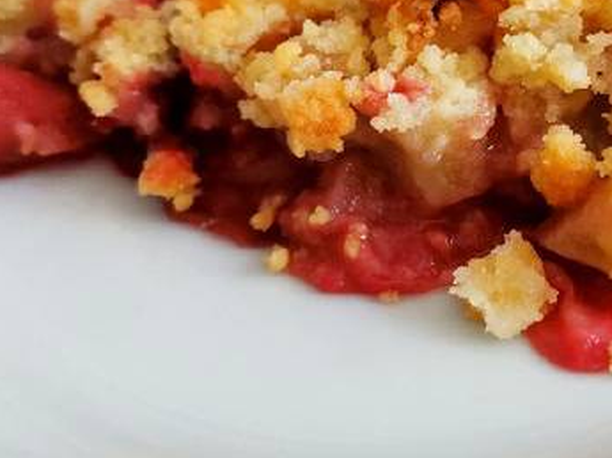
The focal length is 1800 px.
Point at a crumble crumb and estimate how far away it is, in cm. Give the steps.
Position in the image: (506, 286)
Endpoints: (499, 245), (517, 334)
Apparent size = sqrt((517 - 499)^2 + (334 - 245)^2) = 91 px
Actual size ≈ 1.2 cm
Depth = focal length * actual size / apparent size = 1800 * 1.2 / 91 = 23.7 cm
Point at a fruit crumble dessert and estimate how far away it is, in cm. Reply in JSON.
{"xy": [488, 77], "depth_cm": 24.4}
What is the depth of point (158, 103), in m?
0.258
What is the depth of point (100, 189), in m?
0.261
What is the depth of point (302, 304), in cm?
24.2
